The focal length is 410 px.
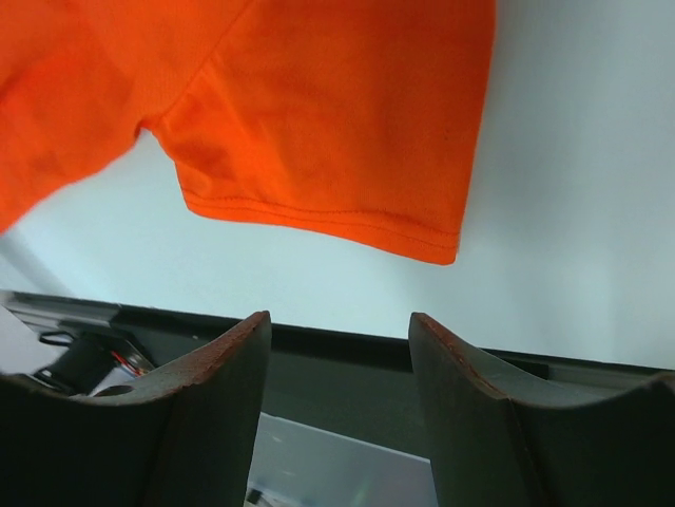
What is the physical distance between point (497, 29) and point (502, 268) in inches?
4.28

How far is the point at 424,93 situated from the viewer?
5.54 inches

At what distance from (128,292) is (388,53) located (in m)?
0.396

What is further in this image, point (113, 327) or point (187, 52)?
point (113, 327)

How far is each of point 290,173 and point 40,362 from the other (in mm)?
780

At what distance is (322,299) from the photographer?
284mm

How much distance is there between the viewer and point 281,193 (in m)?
0.203

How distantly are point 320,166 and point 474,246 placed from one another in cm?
8.2

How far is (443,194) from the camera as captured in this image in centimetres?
16.3

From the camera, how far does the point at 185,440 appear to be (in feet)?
0.234

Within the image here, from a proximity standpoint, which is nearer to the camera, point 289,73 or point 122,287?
point 289,73

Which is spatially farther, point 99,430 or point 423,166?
point 423,166

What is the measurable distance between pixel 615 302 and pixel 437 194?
0.099 m

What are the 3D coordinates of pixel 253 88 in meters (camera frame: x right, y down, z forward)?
(-0.034, -0.069, 0.159)

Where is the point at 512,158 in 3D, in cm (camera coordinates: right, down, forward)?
(6.7, -4.0, 15.7)

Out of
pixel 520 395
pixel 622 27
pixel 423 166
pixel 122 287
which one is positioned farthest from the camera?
pixel 122 287

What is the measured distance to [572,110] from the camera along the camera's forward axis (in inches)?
5.37

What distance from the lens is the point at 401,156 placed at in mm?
162

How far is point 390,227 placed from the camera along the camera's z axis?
0.609 ft

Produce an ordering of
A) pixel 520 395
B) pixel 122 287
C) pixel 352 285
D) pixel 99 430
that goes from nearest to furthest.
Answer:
1. pixel 99 430
2. pixel 520 395
3. pixel 352 285
4. pixel 122 287

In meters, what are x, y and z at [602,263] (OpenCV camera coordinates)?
(0.112, 0.000, 0.172)

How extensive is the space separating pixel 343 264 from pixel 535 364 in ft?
0.405

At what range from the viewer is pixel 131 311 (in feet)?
1.507
